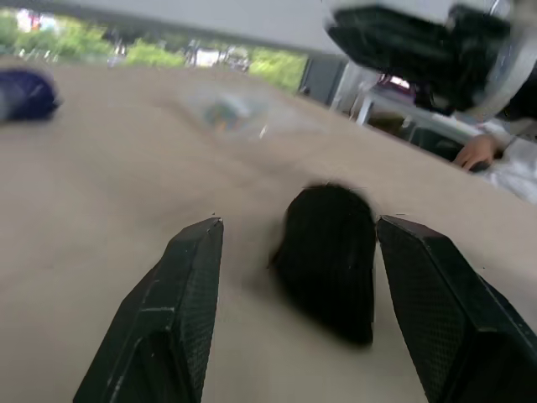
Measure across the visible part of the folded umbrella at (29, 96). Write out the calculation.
Physical span ≈ 4.8 cm
Opposite edges: (29, 69), (29, 120)
Apparent span = 120 − 69 = 51 px
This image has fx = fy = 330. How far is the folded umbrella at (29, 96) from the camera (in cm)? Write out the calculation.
Distance from the camera = focal length × physical span / apparent span = 330 × 4.8 / 51 = 31.1 cm
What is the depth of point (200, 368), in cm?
6.9
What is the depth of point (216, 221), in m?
0.095
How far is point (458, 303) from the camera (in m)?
0.061
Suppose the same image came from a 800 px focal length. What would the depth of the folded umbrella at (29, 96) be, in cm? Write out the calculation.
Distance from the camera = focal length × physical span / apparent span = 800 × 4.8 / 51 = 75.3 cm
